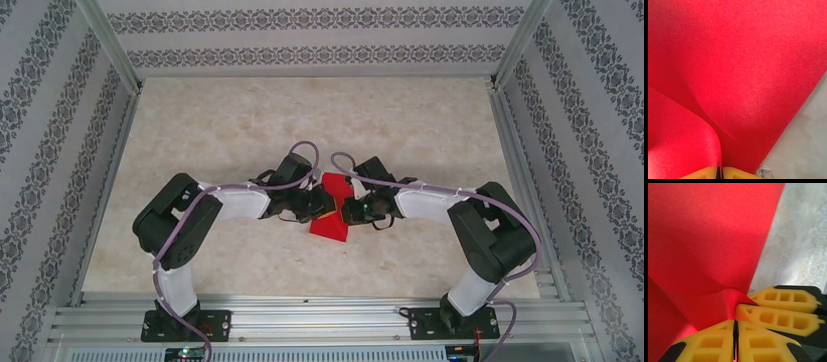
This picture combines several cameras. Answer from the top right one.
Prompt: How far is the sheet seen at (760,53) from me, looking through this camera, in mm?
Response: 82 mm

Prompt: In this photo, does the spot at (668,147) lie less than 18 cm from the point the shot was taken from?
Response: yes

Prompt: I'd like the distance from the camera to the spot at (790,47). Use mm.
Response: 78 mm

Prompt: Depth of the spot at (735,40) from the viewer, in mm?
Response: 84 mm

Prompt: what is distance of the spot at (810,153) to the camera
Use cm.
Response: 7.9 cm

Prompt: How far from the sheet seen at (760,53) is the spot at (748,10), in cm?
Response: 1.7 cm

